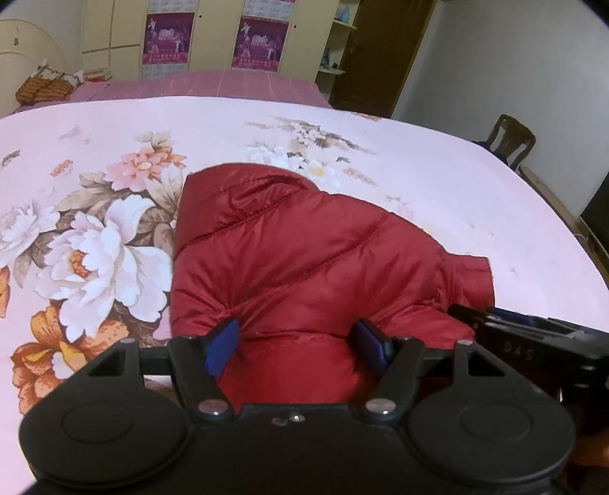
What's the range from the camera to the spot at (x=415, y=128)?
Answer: That's 24.3 in.
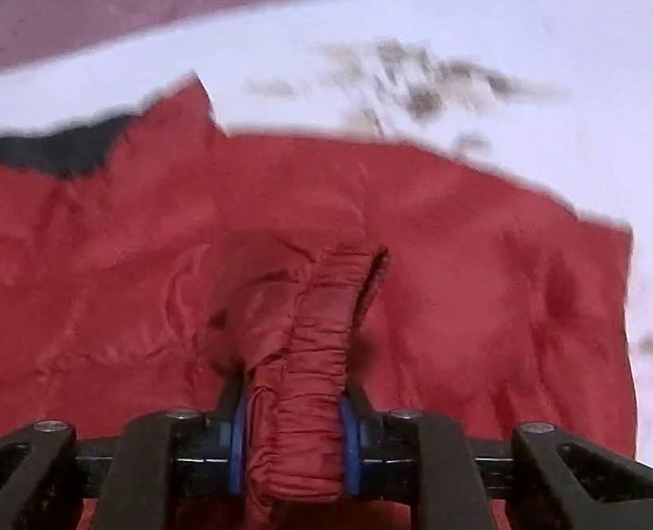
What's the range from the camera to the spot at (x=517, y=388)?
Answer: That's 7.7 in.
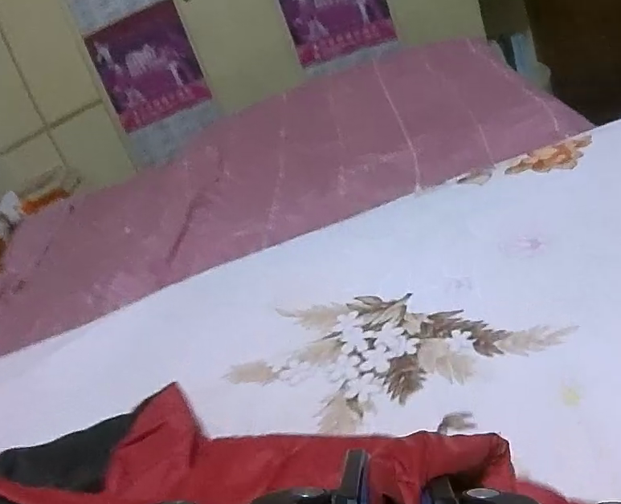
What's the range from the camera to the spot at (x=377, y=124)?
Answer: That's 54.3 in.
